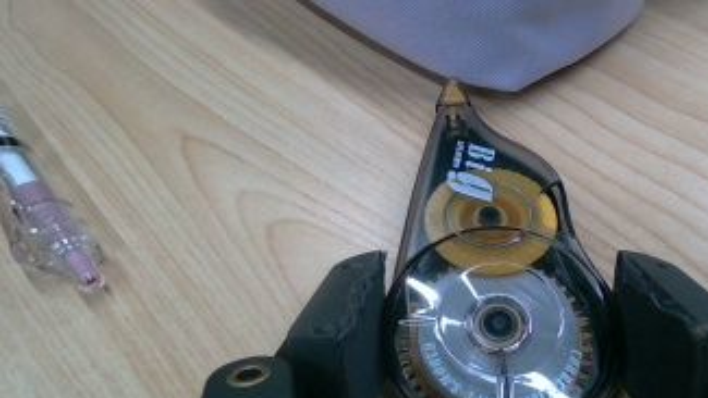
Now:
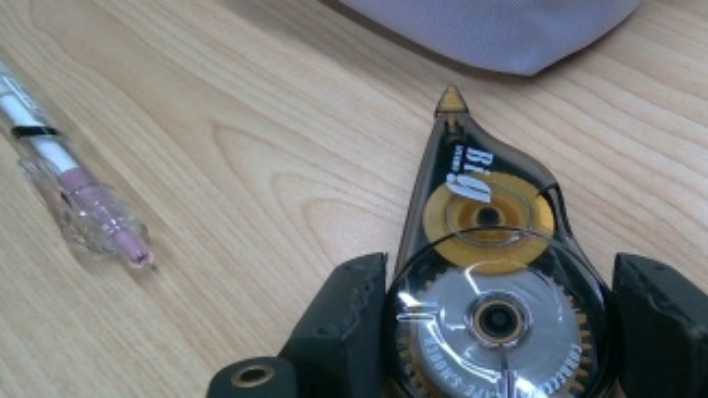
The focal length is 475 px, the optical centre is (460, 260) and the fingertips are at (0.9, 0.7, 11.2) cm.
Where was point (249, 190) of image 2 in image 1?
[213, 208]
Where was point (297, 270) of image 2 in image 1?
[255, 297]
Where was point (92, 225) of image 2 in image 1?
[41, 243]
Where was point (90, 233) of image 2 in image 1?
[39, 252]
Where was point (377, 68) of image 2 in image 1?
[358, 79]
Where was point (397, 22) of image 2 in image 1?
[377, 32]
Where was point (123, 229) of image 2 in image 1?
[75, 249]
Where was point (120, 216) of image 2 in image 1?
[73, 235]
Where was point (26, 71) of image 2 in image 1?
out of view
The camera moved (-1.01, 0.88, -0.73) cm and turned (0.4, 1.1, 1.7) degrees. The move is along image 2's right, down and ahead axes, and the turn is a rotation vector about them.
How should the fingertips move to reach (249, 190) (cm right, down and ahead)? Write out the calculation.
Match in image 1: (213, 208)
Lens distortion: small
With the camera's turn undone = (213, 208) rotated by (-0.4, -1.1, -1.7) degrees = (200, 218)
Parallax in x = 200 - 249 = -49 px
Pixels from centre = 200 - 460 = -260 px
Depth = (focal length * move right - pixels from centre * move ahead) / parallax = (475 * (-1.01) - (-260) * (-0.73)) / (-49) = (-479.75 - 189.8) / (-49) = -669.55 / (-49) = 13.7 cm
Right of the camera = (x - centre x) * depth / focal length = (249 - 460) * 13.7 / 475 = -6.1 cm
Down from the camera = (y - centre y) * depth / focal length = (190 - 260) * 13.7 / 475 = -2.0 cm
From the fingertips = (right, down, depth) - fingertips = (-6.1, -2.0, 13.7) - (0.9, 0.7, 11.2) = (-7.0, -2.7, 2.5) cm
Between the fingers? no
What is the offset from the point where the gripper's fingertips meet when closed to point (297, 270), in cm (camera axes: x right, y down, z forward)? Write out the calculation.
Match in image 1: (255, 297)
Lens distortion: small
With the camera's turn undone = (255, 297) rotated by (-0.4, -1.1, -1.7) degrees = (245, 307)
Parallax in x = 245 - 297 = -52 px
Pixels from centre = 245 - 460 = -215 px
Depth = (focal length * move right - pixels from centre * move ahead) / parallax = (475 * (-1.01) - (-215) * (-0.73)) / (-52) = (-479.75 - 156.95) / (-52) = -636.7 / (-52) = 12.2 cm
Right of the camera = (x - centre x) * depth / focal length = (297 - 460) * 12.2 / 475 = -4.2 cm
Down from the camera = (y - centre y) * depth / focal length = (270 - 260) * 12.2 / 475 = 0.3 cm
From the fingertips = (right, down, depth) - fingertips = (-4.2, 0.3, 12.2) - (0.9, 0.7, 11.2) = (-5.1, -0.4, 1.0) cm
Between the fingers? no
